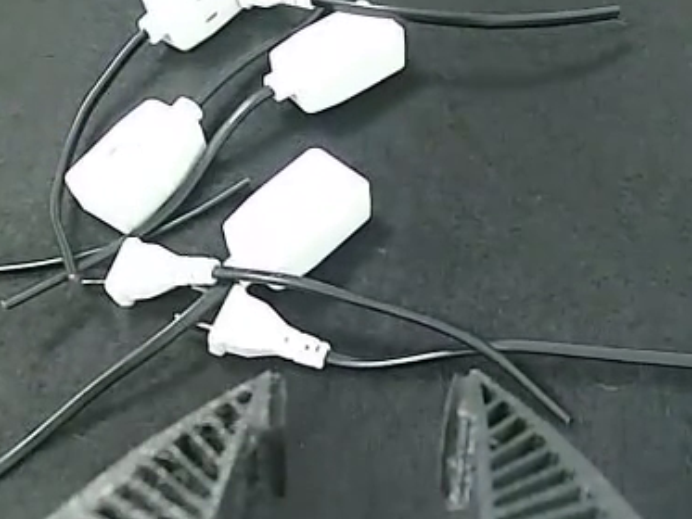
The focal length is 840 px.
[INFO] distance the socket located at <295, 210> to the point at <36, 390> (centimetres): 10.7
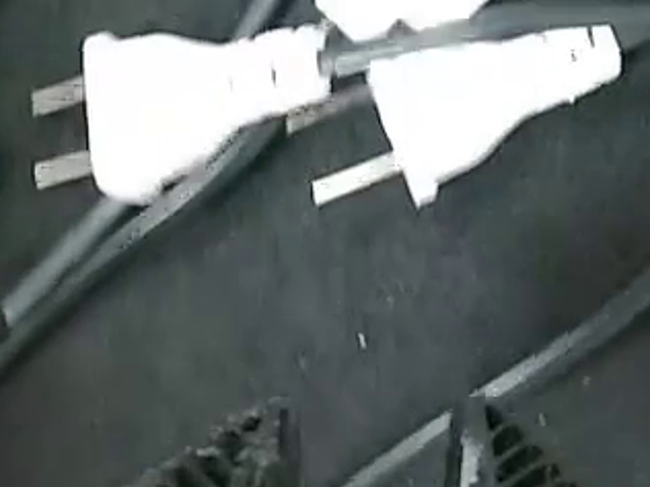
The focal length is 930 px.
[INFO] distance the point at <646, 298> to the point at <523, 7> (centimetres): 5.4
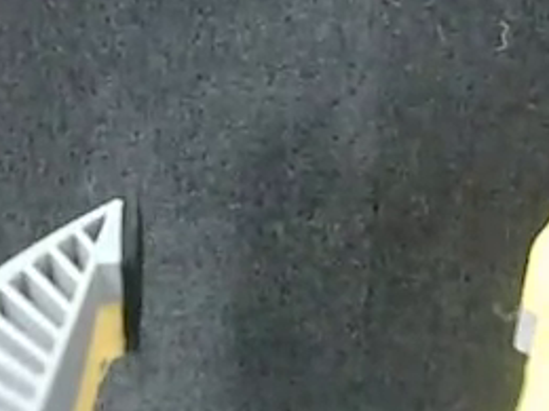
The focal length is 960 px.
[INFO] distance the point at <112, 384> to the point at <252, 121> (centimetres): 4.8
